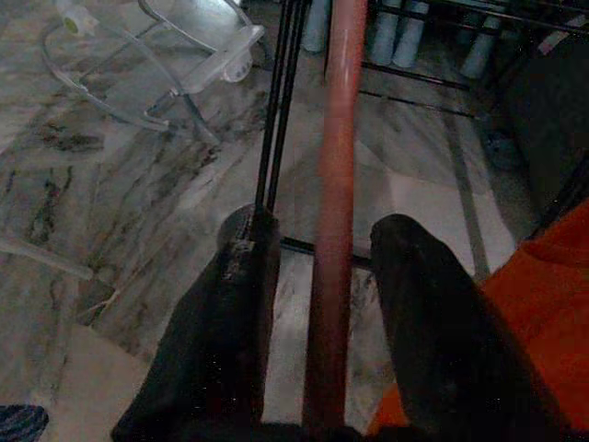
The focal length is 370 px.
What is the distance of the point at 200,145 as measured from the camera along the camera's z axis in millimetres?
1017

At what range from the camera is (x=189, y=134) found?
103.1 centimetres

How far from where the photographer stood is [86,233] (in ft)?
2.77

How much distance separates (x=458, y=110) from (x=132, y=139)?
99.1 centimetres

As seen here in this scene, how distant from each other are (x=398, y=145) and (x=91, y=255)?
0.85 metres

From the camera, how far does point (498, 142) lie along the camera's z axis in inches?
42.76

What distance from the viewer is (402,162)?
1.06m

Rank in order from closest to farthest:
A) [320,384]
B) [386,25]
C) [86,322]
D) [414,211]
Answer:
[320,384] → [86,322] → [414,211] → [386,25]

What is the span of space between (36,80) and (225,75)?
0.60 meters

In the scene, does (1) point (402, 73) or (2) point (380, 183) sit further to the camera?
(1) point (402, 73)

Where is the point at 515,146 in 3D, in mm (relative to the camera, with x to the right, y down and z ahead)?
(632, -204, 1070)

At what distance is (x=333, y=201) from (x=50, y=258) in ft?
2.33

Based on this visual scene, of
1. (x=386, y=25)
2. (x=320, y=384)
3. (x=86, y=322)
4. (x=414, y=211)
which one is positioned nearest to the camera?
(x=320, y=384)

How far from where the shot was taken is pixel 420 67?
129.0 centimetres

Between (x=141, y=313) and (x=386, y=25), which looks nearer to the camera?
(x=141, y=313)

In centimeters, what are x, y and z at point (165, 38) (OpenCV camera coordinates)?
(-44.4, -60.6, 125.0)

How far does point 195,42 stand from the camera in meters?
1.24

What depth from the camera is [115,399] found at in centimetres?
67.9

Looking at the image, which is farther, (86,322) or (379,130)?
(379,130)

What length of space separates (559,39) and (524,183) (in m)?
0.37

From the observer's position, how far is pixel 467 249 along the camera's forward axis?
926 mm

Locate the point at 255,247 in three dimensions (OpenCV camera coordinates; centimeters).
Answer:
(-0.8, 0.6, 7.1)

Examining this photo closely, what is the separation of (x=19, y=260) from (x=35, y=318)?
0.14 metres
